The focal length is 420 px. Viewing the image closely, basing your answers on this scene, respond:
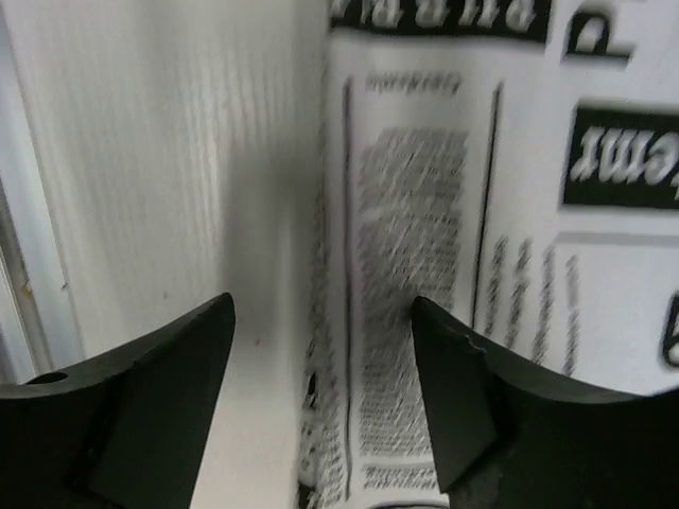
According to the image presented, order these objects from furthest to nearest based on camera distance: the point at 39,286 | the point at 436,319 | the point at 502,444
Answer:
the point at 39,286, the point at 436,319, the point at 502,444

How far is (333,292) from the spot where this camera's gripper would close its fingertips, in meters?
0.007

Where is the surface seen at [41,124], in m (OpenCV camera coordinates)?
(-0.096, -0.044, 0.132)

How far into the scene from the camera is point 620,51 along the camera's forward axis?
4.71 inches

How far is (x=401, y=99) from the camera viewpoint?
0.13 meters

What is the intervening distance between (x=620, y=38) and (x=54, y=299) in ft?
0.68

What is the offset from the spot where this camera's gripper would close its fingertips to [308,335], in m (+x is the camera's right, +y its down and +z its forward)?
(-0.006, 0.012, 0.008)

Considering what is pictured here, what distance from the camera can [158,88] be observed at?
0.13 metres

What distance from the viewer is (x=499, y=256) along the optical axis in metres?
0.14

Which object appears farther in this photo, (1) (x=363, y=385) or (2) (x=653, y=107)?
(1) (x=363, y=385)

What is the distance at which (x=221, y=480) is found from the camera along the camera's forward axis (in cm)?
18.6

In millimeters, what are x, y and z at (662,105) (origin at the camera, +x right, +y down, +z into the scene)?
(98, -47, 125)

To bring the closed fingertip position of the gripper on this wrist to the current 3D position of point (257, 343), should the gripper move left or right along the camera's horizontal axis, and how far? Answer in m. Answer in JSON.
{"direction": "left", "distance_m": 0.025}

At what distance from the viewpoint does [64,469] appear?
6.2 cm

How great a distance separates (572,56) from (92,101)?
0.15m

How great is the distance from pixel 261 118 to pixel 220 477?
156 millimetres

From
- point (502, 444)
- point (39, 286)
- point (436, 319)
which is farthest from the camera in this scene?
point (39, 286)

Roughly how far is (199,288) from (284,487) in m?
0.10

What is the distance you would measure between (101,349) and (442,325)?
0.13 meters

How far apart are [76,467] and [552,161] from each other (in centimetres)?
14.3

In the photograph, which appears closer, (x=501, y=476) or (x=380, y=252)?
(x=501, y=476)

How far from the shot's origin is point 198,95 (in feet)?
0.42

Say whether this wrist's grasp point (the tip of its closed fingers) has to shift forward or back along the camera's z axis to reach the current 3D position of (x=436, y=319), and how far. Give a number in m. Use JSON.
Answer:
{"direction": "back", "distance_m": 0.030}

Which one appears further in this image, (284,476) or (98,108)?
(284,476)

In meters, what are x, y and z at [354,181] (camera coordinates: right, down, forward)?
(0.005, -0.026, 0.136)

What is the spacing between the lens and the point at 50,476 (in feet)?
0.20

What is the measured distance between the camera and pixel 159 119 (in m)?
0.13
